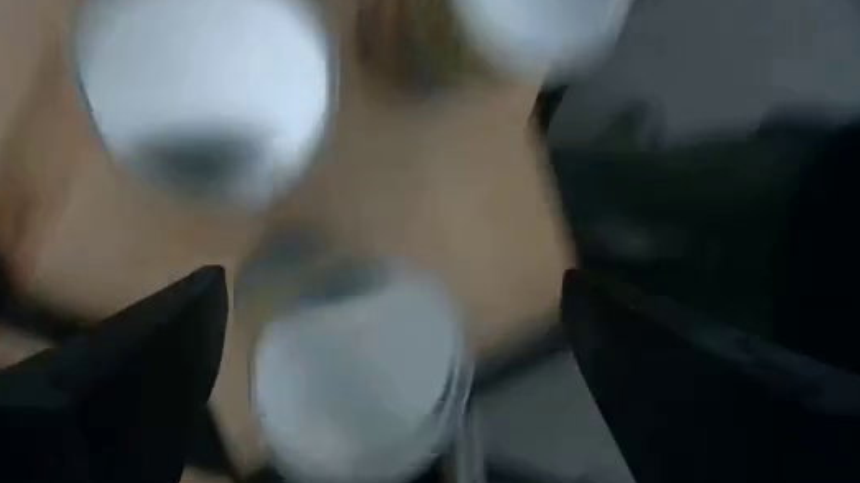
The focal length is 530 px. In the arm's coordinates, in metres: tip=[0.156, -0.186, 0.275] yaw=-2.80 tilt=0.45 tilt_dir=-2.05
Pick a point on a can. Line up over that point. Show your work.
Can: at (503, 0)
Where the gripper would land: (271, 229)
Error right in the picture ≈ 0.051 m
Error up in the picture ≈ 0.077 m
Picture right, in the arm's axes = (cos(yaw), sin(yaw)) = (cos(-2.80), sin(-2.80)) = (-0.942, -0.335)
Picture up, in the arm's axes = (-sin(yaw), cos(yaw)) = (0.335, -0.942)
Move = error right · picture right + error up · picture up = 0.051 · (-0.942, -0.335) + 0.077 · (0.335, -0.942) = (-0.022, -0.090) m
Goal = tip + move = (0.156, -0.186) + (-0.022, -0.090) = (0.134, -0.276) m
Length of the move = √((-0.022)² + (-0.090)²) = 0.093 m
Lined up already (within 0.02 m)? 0.093 ≥ 0.02, so no
